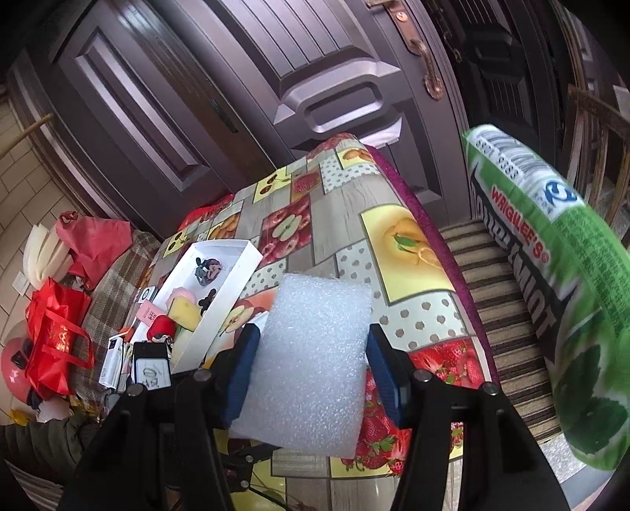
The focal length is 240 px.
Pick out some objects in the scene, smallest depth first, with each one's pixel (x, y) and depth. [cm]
white rectangular tray: [178, 351]; 33.1 cm
yellow sponge: [186, 313]; 36.5 cm
pink box: [147, 312]; 43.3 cm
gray figurine: [206, 271]; 44.9 cm

